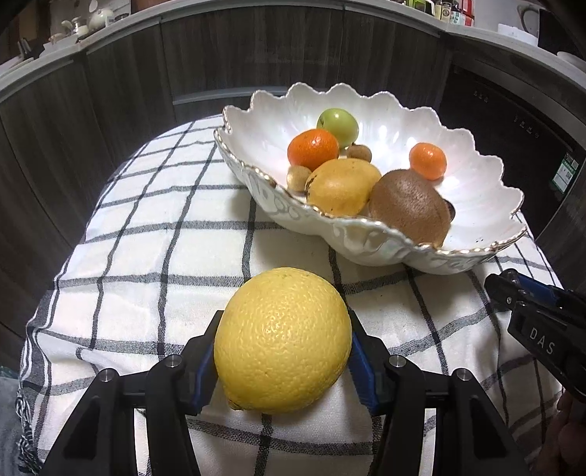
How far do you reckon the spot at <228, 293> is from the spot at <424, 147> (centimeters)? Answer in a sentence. A straight line from the spot at <228, 293> to the spot at <424, 147> would be 24.1cm long.
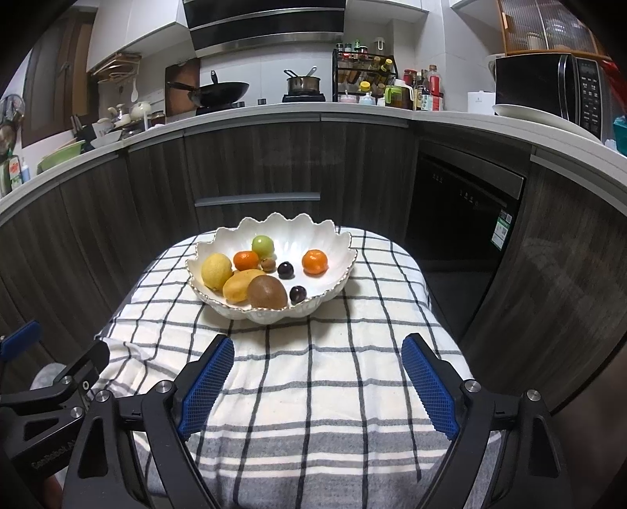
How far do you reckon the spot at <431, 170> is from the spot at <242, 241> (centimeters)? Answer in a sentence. A straight line from the spot at <431, 170> to the spot at <242, 241> would be 69.2cm long.
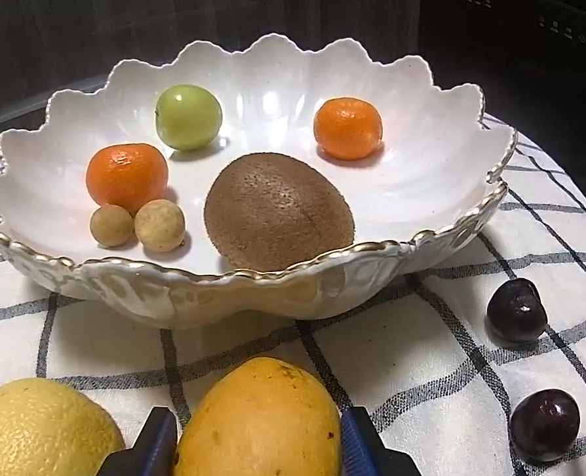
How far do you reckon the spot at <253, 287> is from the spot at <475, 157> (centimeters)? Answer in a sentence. A straight line from the spot at <253, 287> to the spot at <475, 157> would be 14.1cm long.
